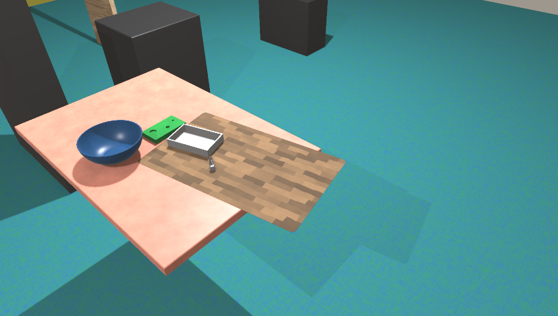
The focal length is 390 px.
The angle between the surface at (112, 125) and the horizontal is 74°.
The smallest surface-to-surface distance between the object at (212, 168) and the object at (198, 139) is 15 mm.
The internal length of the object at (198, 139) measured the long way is 138 mm.
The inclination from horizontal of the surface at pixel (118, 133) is 52°.
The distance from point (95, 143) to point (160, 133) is 192 mm.
